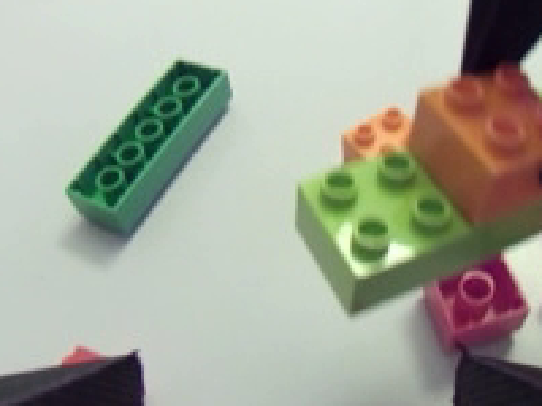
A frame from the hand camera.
From where the picture was taken, the point at 540,142 is about 13.2 cm away.
Going straight from the point at 329,301 to the point at 369,320 covers 1.8 cm.
Of the point at 228,115 and the point at 369,320, the camera is closer to the point at 369,320.
From the viewpoint of this photo, the point at 350,177 is 14.6 cm away.
Measured from the camera, the closer of the point at 63,125 and the point at 304,401 is the point at 304,401.
Along the camera's viewing axis, the point at 329,301 is 24.5 cm out.
